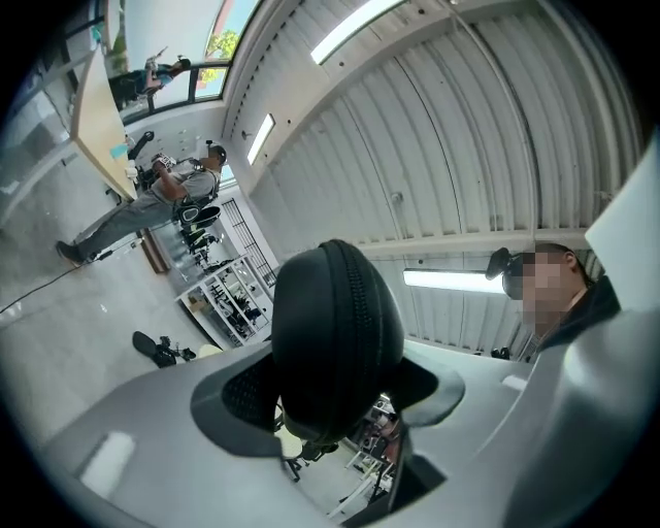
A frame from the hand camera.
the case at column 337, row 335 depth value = 8.7 cm
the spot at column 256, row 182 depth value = 306.5 cm
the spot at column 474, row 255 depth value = 128.5 cm
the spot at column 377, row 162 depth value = 150.6 cm
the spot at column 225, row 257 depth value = 850.1 cm
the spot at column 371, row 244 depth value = 211.5 cm
